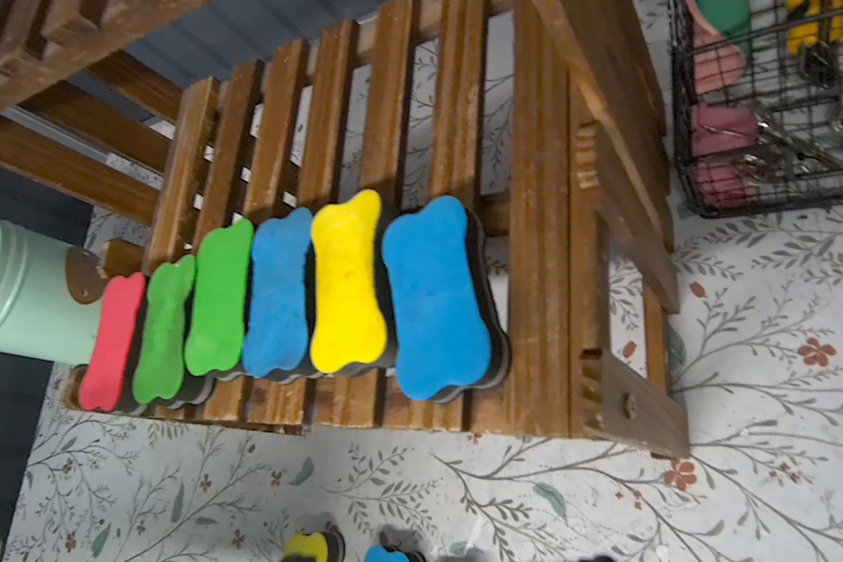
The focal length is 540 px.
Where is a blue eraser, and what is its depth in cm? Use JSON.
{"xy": [283, 237], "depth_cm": 25.8}
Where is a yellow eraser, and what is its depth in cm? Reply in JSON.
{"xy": [348, 312], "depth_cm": 22.3}
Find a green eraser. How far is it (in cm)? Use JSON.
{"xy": [213, 349], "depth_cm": 25.9}
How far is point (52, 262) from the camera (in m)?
0.485
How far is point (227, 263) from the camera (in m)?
0.272
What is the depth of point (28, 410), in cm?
66.4
